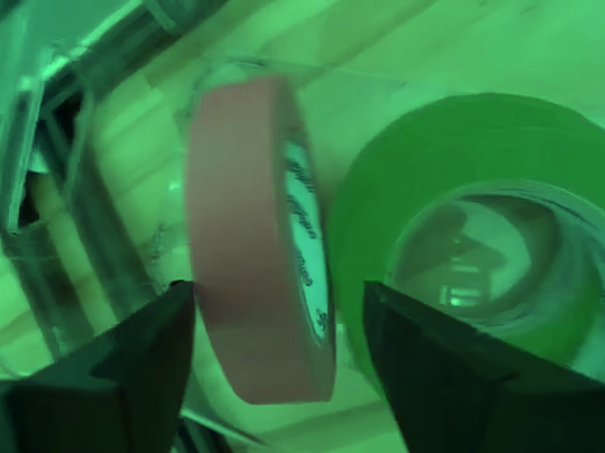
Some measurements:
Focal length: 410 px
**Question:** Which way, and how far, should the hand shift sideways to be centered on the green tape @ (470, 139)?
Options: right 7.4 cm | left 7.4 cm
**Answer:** right 7.4 cm

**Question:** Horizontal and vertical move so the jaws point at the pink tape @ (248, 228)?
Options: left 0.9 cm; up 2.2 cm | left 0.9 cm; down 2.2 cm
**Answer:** left 0.9 cm; up 2.2 cm

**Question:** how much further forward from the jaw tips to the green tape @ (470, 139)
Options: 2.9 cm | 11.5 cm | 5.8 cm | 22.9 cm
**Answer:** 5.8 cm

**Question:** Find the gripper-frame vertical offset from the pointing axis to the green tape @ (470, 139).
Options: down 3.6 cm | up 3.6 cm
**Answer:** up 3.6 cm

